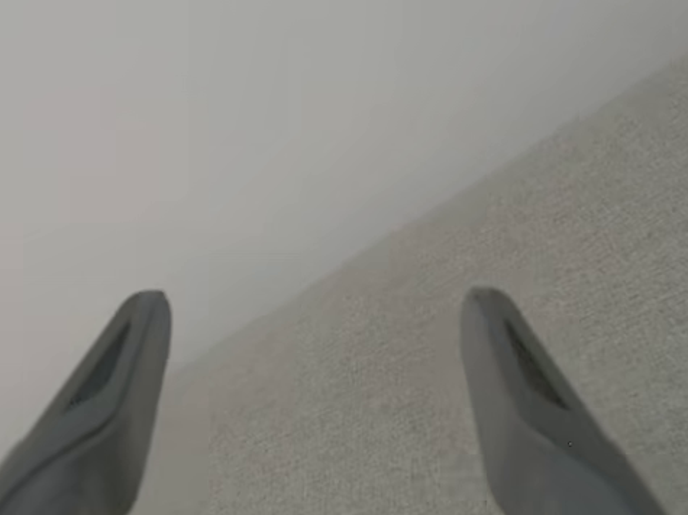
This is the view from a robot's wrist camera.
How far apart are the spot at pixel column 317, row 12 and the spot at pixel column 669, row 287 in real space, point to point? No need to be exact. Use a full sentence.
The distance separating the spot at pixel column 317, row 12 and the spot at pixel column 669, row 287 is roughly 12in.
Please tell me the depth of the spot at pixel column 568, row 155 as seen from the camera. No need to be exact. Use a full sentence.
From the look of it, the spot at pixel column 568, row 155 is 14in from the camera.
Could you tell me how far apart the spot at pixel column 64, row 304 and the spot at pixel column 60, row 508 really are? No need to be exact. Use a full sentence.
The Euclidean distance from the spot at pixel column 64, row 304 to the spot at pixel column 60, row 508 measures 22in.
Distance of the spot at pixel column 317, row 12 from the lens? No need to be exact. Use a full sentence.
Looking through the camera, the spot at pixel column 317, row 12 is about 19in away.
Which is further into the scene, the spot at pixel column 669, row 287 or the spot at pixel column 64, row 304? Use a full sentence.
When the spot at pixel column 669, row 287 and the spot at pixel column 64, row 304 are compared by camera distance, the farther is the spot at pixel column 64, row 304.
